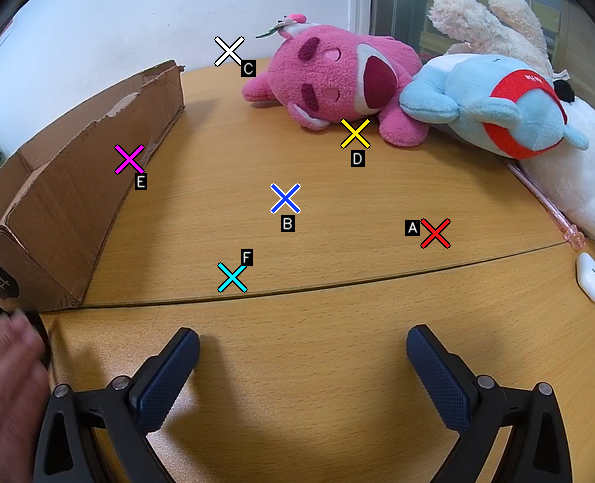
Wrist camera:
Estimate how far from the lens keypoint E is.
Around 16.8 centimetres.
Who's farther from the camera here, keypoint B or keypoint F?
Keypoint B.
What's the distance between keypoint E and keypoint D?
Around 20.7 centimetres.
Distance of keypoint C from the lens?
Around 57.4 centimetres.
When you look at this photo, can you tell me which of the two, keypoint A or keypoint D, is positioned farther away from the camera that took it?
Keypoint D.
